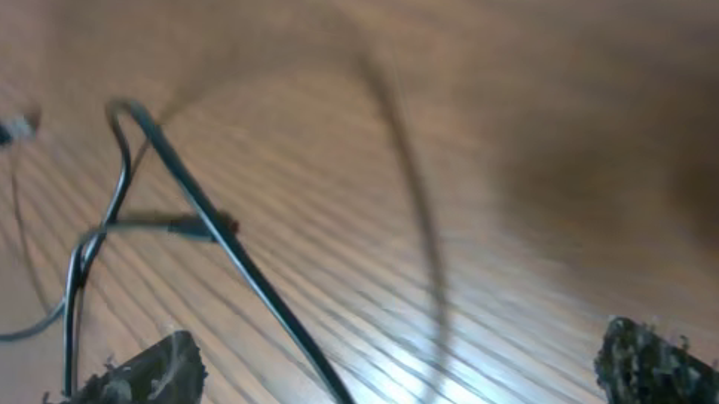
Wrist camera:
Of pixel (493, 77) and pixel (679, 80), the more remote from the camera is pixel (493, 77).
The range from the camera to pixel (275, 91) is 203 mm.
From the viewpoint, pixel (86, 236) is farther than pixel (641, 57) by approximately 138 mm.
The camera depth at pixel (245, 230) is 208 mm.
The 3D distance between pixel (679, 80) and pixel (594, 67) comes to 23 mm.
The segment joining pixel (641, 57) and pixel (245, 230) has a length of 158 mm.
Between pixel (86, 236) and pixel (493, 77), the distance is 231 mm.
